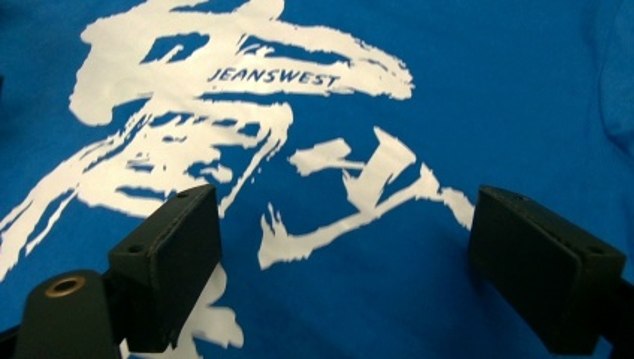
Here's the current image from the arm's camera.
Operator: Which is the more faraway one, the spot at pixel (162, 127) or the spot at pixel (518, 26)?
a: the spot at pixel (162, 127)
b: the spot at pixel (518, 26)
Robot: b
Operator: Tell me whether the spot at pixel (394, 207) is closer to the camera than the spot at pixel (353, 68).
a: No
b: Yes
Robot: b
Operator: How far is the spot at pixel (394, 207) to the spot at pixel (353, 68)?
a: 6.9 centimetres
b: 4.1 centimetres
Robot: a
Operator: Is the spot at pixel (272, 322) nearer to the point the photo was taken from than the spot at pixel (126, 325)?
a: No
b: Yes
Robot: a
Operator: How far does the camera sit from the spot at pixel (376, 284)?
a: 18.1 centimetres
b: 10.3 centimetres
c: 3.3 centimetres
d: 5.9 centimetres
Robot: b
